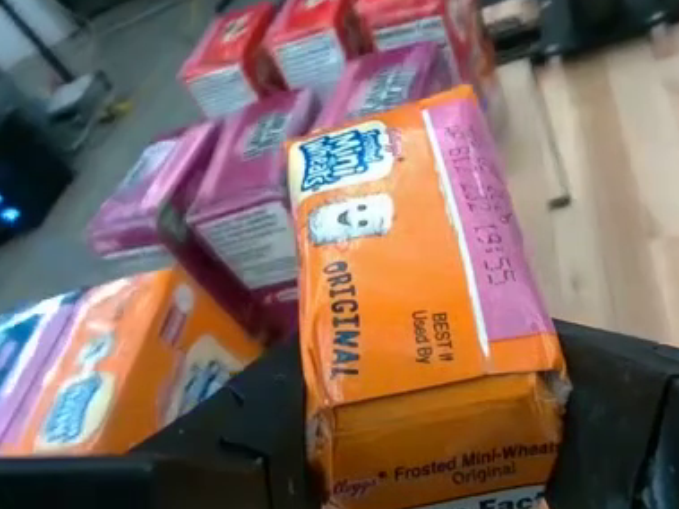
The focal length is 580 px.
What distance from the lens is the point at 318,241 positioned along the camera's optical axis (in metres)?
0.090

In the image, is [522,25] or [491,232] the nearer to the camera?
[491,232]

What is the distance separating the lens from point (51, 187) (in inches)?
132.66

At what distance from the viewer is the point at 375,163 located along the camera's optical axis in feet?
0.319

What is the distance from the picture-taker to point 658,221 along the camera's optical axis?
1.472ft

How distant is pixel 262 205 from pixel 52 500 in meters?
0.176

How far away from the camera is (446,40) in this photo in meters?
0.291

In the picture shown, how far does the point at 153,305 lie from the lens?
0.643 feet

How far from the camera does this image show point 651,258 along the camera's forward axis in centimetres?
43.0

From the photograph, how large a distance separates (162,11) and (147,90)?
52.6 centimetres

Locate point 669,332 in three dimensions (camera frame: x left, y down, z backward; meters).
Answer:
(-0.226, 0.053, -0.386)

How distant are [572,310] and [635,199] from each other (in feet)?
0.394

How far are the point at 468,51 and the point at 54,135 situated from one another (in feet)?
12.094

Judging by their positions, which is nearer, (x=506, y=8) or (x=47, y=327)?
(x=47, y=327)

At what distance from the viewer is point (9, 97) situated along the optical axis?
3.244 meters

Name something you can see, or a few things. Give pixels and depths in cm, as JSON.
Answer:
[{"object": "orange box", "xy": [411, 307], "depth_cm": 8.1}]

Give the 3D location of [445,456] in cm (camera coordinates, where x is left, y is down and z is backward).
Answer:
(-1.4, 2.7, -7.9)

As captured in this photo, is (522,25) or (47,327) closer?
(47,327)
